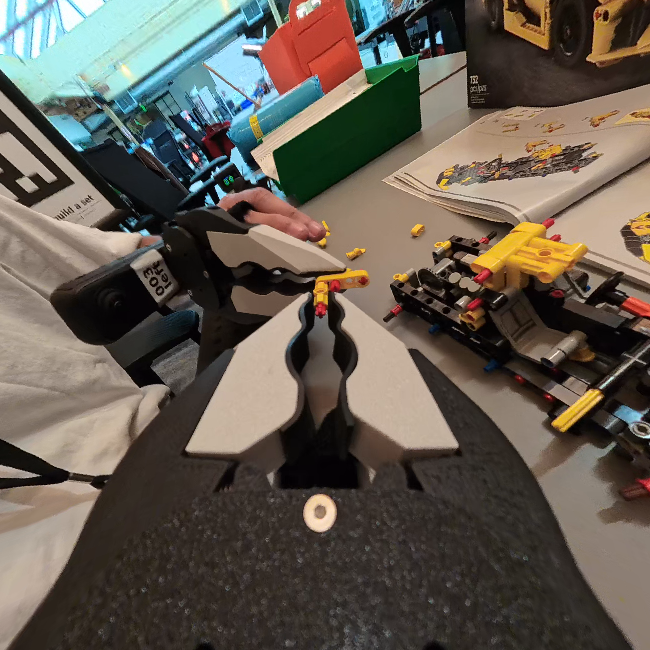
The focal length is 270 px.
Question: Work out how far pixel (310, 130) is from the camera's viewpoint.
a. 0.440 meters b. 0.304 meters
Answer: a

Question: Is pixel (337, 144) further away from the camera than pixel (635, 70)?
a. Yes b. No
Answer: a

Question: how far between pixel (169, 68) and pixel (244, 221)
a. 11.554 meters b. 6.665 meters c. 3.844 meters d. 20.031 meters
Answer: b

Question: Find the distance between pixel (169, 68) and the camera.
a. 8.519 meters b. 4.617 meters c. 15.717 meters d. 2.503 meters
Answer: b

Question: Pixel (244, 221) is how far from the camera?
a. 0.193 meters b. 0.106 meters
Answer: a

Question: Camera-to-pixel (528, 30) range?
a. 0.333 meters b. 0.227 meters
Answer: a

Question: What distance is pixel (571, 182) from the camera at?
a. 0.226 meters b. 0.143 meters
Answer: a

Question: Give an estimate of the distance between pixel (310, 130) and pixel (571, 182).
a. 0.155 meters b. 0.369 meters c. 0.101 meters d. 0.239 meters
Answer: b

